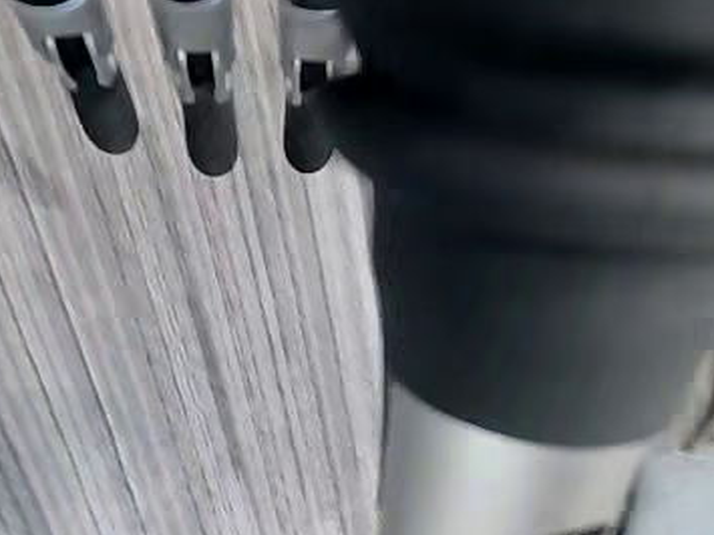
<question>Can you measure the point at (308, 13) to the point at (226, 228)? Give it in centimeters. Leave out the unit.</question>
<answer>29.3</answer>
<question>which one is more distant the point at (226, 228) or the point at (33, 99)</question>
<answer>point at (226, 228)</answer>
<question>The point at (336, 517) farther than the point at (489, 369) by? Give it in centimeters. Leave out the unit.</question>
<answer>44.3</answer>
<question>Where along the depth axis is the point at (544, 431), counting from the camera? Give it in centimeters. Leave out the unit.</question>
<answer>6.8</answer>
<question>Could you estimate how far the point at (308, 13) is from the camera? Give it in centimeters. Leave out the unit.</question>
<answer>13.3</answer>
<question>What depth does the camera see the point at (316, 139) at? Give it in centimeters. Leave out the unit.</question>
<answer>16.6</answer>
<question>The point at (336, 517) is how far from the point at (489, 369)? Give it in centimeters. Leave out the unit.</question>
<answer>48.8</answer>
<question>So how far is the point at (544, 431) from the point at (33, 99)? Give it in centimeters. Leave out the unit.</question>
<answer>33.0</answer>
